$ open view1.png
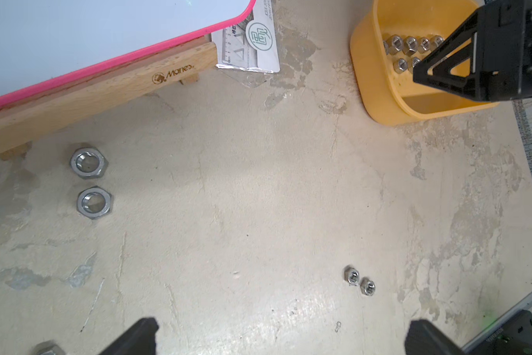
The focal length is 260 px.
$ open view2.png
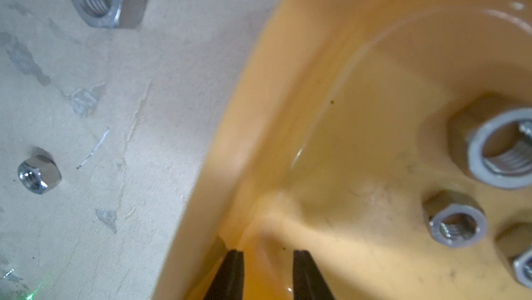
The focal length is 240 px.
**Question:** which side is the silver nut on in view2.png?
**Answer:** left

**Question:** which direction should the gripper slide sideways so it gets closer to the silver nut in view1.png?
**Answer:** left

